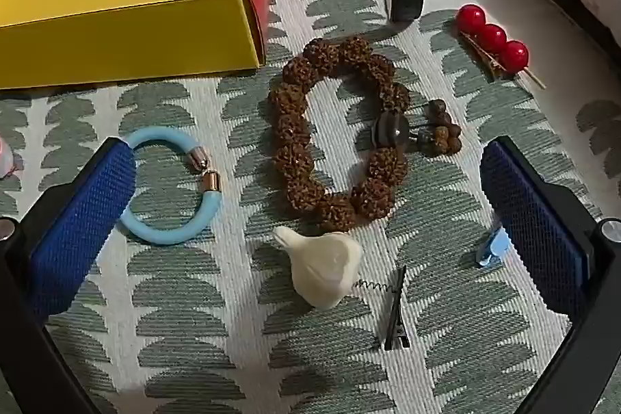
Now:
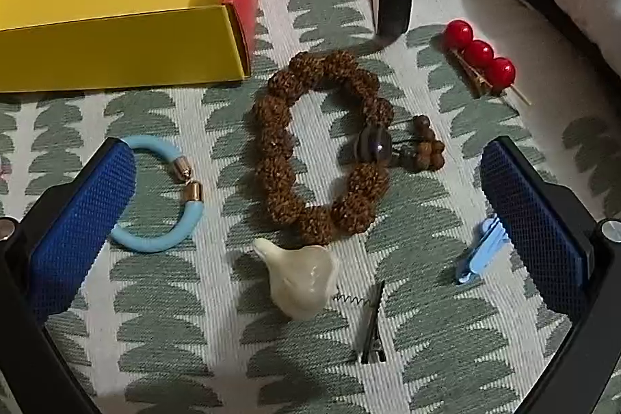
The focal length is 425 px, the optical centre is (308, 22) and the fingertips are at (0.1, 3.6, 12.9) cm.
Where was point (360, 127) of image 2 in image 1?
[377, 113]
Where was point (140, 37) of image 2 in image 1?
[152, 28]
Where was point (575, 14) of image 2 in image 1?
out of view
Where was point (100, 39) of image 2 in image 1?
[110, 31]
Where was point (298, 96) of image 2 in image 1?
[314, 83]
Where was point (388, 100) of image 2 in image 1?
[404, 85]
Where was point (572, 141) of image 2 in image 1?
[586, 124]
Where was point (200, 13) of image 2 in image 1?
[213, 1]
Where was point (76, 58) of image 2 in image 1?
[87, 51]
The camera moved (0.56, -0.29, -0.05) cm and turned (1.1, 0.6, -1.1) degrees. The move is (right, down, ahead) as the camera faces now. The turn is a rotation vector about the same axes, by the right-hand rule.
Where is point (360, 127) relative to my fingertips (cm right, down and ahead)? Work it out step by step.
Match in image 1: (377, 113)
Lens distortion: too large to triangulate
Depth by eye ≈ 22.1 cm
Right of the camera ≈ 2.8 cm
Down from the camera ≈ 5.6 cm
From the fingertips = (right, down, depth) - fingertips = (2.8, 5.6, 22.1) - (0.1, 3.6, 12.9) = (2.7, 2.0, 9.2) cm
Would closing now pinch that exact spot? no
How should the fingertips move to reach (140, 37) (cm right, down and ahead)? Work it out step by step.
Match in image 1: (152, 28)
Lens distortion: small
Without the rotation = (152, 28) rotated by (-1.1, -0.6, 1.1) degrees = (147, 33)
Disparity in x = 147 - 140 = 7 px, too small to triangulate
Depth by eye ≈ 21.0 cm
Right of the camera ≈ -8.8 cm
Down from the camera ≈ 0.8 cm
From the fingertips = (right, down, depth) - fingertips = (-8.8, 0.8, 21.0) - (0.1, 3.6, 12.9) = (-8.9, -2.8, 8.1) cm
Would closing now pinch that exact spot? no
